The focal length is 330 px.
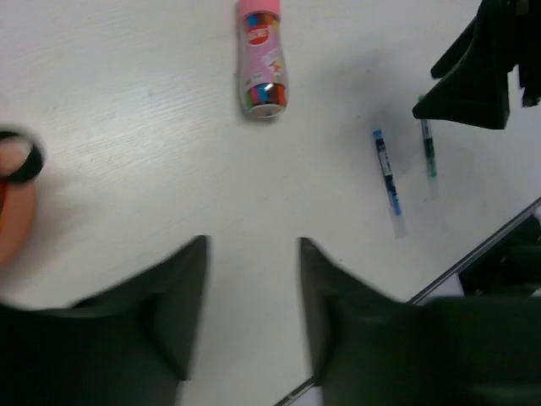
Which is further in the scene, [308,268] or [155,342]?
[308,268]

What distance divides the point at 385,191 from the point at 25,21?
412mm

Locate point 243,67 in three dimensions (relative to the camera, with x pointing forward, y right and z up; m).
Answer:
(0.333, -0.021, 0.140)

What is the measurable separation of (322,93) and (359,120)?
60mm

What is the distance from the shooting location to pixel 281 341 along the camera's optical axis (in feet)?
1.20

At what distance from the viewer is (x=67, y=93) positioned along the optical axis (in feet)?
0.96

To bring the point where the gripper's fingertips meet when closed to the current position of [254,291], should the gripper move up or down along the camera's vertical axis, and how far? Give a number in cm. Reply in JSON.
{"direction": "down", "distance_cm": 7.4}

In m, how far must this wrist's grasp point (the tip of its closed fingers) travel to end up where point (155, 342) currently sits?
0.07

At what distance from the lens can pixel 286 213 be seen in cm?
37.2

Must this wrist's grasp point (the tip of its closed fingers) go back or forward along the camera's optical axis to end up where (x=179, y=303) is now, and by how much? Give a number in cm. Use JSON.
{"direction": "back", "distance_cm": 4.7}

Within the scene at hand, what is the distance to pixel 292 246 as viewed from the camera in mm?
373

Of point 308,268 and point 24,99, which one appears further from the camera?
point 24,99

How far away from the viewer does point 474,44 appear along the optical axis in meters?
0.23

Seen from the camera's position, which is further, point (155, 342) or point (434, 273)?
point (434, 273)

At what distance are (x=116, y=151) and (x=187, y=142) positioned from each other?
0.219ft

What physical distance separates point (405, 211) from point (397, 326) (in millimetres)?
430

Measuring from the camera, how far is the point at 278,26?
13.17 inches

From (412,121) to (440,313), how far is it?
1.531 feet

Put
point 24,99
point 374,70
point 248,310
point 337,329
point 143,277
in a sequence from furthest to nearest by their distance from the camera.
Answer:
point 374,70 → point 248,310 → point 24,99 → point 143,277 → point 337,329

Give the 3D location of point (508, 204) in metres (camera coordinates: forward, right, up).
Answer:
(0.518, 0.386, 0.003)

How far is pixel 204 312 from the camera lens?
33.5 centimetres

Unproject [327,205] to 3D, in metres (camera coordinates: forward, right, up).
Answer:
(0.392, 0.075, 0.000)

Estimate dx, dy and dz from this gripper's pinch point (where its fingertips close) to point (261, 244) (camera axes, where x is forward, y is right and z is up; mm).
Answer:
(210, 3, -24)

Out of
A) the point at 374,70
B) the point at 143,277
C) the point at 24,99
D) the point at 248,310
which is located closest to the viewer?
the point at 143,277

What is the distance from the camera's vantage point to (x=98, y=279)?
299 millimetres

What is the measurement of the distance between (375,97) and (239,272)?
0.28 meters

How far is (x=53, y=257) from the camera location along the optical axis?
0.939ft
